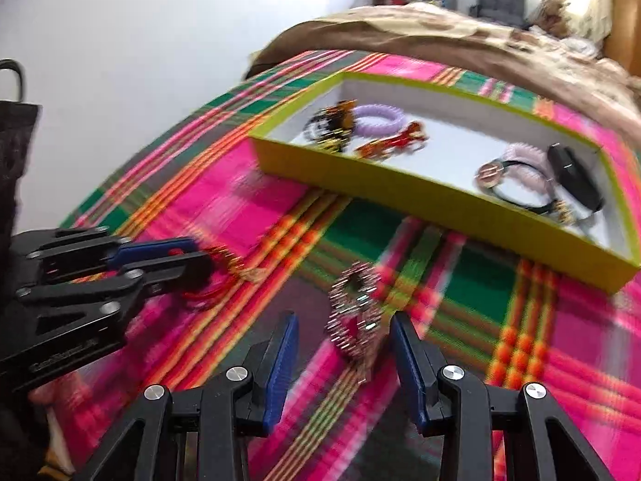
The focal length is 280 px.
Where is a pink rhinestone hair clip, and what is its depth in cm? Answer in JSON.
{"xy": [353, 326], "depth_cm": 12.8}
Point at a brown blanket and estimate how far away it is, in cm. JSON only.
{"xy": [499, 57], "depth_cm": 57.7}
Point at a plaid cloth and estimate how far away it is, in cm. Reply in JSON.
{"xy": [345, 466], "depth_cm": 9.1}
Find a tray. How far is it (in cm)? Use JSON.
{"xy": [430, 183], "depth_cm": 14.0}
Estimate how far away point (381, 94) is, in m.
0.26
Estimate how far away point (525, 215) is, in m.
0.12
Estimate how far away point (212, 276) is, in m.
0.15
